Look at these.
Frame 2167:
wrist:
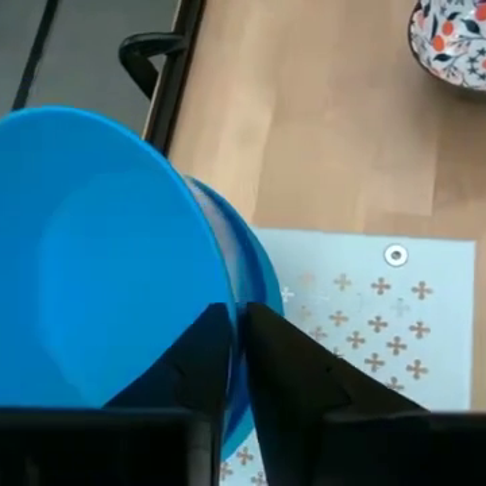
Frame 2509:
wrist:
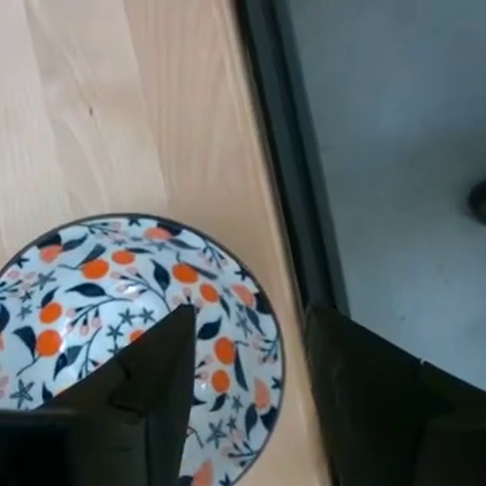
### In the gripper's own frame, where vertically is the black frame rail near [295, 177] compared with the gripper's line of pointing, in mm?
Up by 13 mm

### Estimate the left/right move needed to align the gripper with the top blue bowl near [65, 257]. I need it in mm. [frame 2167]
Left by 59 mm

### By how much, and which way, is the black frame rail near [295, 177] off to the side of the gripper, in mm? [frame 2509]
Right by 40 mm

